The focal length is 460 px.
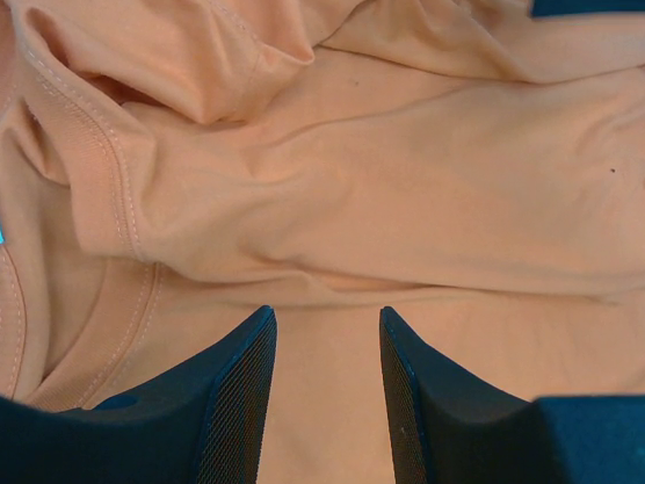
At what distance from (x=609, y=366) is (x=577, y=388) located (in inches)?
1.58

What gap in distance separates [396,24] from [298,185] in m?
0.118

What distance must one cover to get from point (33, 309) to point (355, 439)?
17.0 centimetres

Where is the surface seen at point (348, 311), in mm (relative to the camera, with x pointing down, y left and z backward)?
(39, -15, -253)

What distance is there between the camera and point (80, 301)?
199 mm

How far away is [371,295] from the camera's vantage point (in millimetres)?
257

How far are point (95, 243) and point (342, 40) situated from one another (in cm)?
17.4

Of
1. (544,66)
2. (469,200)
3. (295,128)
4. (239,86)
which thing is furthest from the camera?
(544,66)

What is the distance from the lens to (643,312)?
0.357 meters

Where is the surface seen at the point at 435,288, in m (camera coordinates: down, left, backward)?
(0.029, -0.070, -0.276)

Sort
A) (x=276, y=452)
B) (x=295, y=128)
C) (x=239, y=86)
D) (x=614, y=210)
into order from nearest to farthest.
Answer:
(x=239, y=86) < (x=276, y=452) < (x=295, y=128) < (x=614, y=210)

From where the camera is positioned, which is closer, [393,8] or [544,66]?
[393,8]

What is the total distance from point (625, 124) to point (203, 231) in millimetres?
357

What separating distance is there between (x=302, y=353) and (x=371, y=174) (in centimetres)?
10.9

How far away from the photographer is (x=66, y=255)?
19.9cm

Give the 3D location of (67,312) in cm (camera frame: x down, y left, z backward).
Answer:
(3.0, 10.8, -19.5)

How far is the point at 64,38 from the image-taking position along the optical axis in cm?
16.7

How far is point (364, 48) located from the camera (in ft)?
0.884

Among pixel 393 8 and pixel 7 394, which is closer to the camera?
pixel 7 394

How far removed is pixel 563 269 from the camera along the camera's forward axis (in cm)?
31.7

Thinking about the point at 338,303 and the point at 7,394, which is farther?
the point at 338,303

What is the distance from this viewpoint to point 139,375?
20.5 centimetres

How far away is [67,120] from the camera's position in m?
0.176
